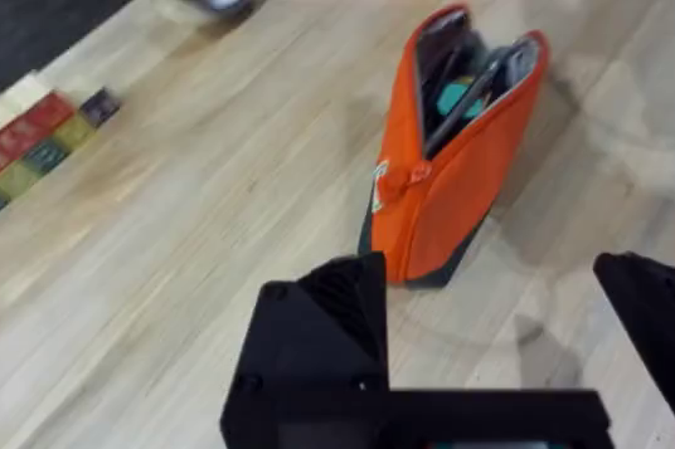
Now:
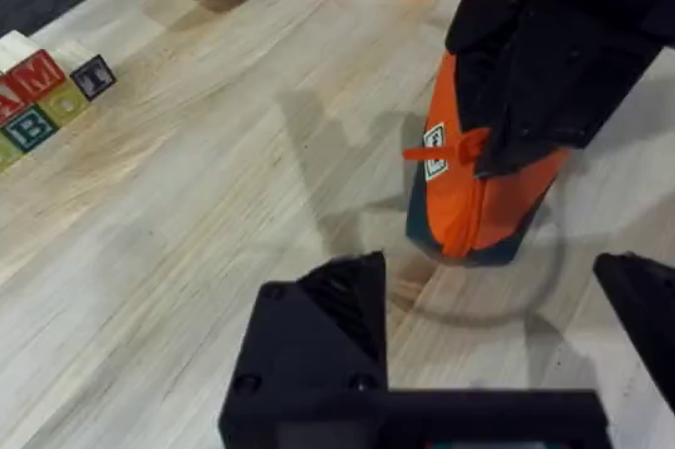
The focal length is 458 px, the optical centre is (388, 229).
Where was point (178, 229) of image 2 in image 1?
[165, 246]
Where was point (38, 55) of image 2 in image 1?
[51, 96]
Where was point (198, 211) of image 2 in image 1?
[183, 231]
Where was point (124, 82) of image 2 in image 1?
[126, 109]
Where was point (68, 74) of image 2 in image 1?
[77, 108]
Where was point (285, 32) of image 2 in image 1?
[268, 60]
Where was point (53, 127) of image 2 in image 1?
[65, 153]
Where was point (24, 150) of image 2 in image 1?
[41, 174]
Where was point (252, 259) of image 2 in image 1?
[226, 275]
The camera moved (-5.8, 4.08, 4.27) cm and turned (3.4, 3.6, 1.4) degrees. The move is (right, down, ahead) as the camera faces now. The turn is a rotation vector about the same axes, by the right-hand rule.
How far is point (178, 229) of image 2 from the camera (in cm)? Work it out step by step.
Match in image 1: (165, 246)
Lens distortion: small
Without the rotation = (165, 246) rotated by (-3.4, -3.6, -1.4) degrees = (128, 280)
Shift in y = 280 - 229 = 51 px
Pixels from centre = 280 - 229 = 51 px
Depth = (focal length * move down - pixels from centre * move ahead) / shift = (458 * 4.08 - 51 * 4.27) / 51 = (1868.64 - 217.77) / 51 = 1650.87 / 51 = 32.4 cm
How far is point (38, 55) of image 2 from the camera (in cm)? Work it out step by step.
Match in image 1: (51, 96)
Lens distortion: small
Without the rotation = (51, 96) rotated by (-3.4, -3.6, -1.4) degrees = (7, 128)
Shift in y = 128 - 55 = 73 px
Pixels from centre = 128 - 229 = -101 px
Depth = (focal length * move down - pixels from centre * move ahead) / shift = (458 * 4.08 - (-101) * 4.27) / 73 = (1868.64 - (-431.27)) / 73 = 2299.91 / 73 = 31.5 cm
